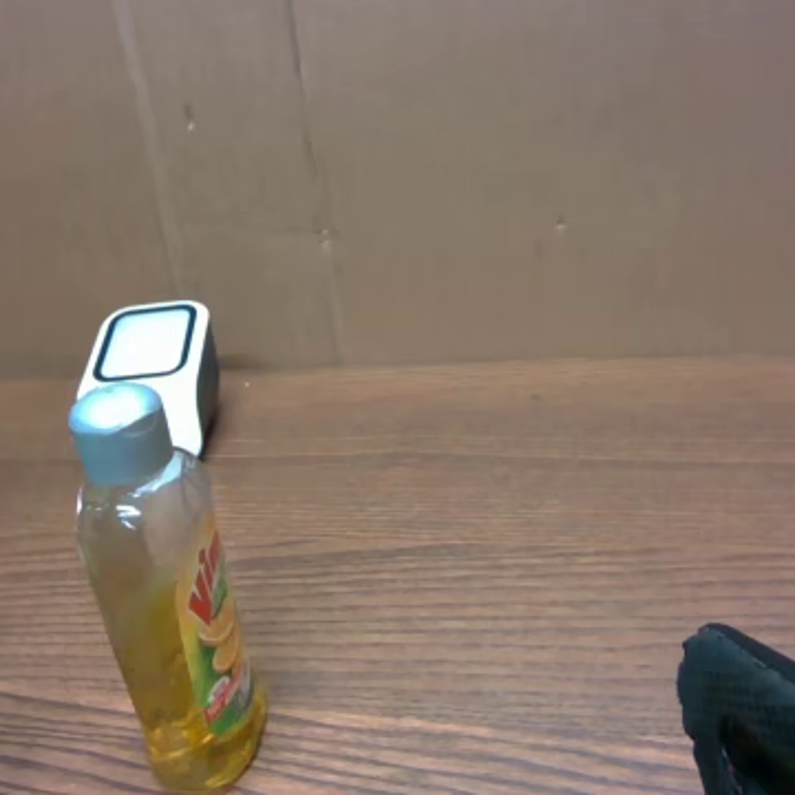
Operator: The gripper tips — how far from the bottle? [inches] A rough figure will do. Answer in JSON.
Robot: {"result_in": 6}
